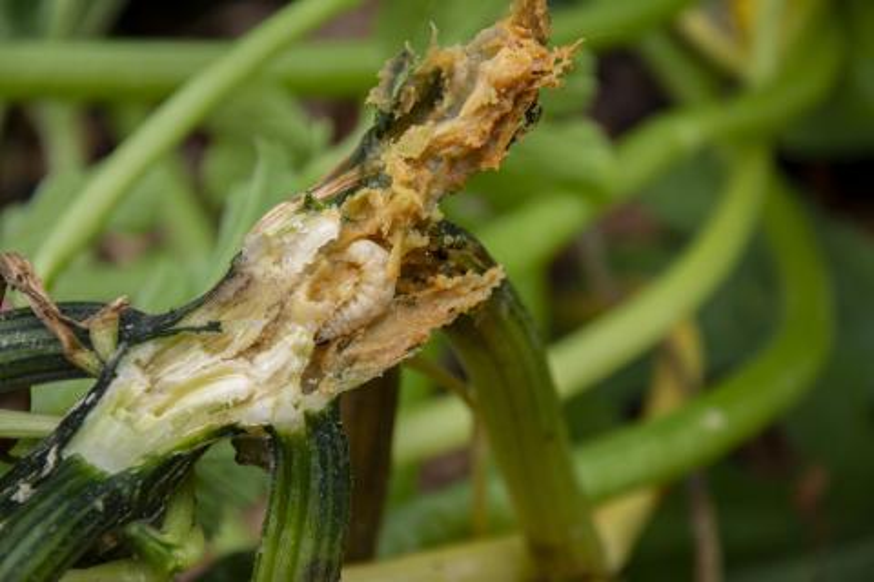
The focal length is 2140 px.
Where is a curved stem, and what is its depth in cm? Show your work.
Position in the image: (621, 321)
Endpoints: (396, 459), (763, 186)
Size in pixels = √((763 − 396)² + (459 − 186)²) = 457 px
Physical size ≈ 15.4 cm
Distance = focal length × physical size ÷ size in pixels = 2140 × 15.4 ÷ 457 = 72.1 cm
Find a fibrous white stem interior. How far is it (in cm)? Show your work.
Position in the image: (241, 344)
Endpoints: (95, 464), (372, 242)
Size in pixels = √((372 − 95)² + (464 − 242)²) = 355 px
Physical size ≈ 6.7 cm
Distance = focal length × physical size ÷ size in pixels = 2140 × 6.7 ÷ 355 = 40.4 cm
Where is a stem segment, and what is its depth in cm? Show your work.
Position in the image: (528, 433)
Endpoints: (488, 299), (576, 575)
Size in pixels = √((576 − 488)² + (575 − 299)²) = 290 px
Physical size ≈ 6.6 cm
Distance = focal length × physical size ÷ size in pixels = 2140 × 6.6 ÷ 290 = 48.7 cm
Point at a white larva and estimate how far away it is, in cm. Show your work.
Position in the image: (365, 290)
Endpoints: (332, 339), (381, 248)
Size in pixels = √((381 − 332)² + (339 − 248)²) = 103 px
Physical size ≈ 2.0 cm
Distance = focal length × physical size ÷ size in pixels = 2140 × 2.0 ÷ 103 = 41.6 cm
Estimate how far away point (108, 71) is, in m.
0.718
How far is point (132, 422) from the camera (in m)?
0.396
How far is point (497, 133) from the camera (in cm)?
42.6
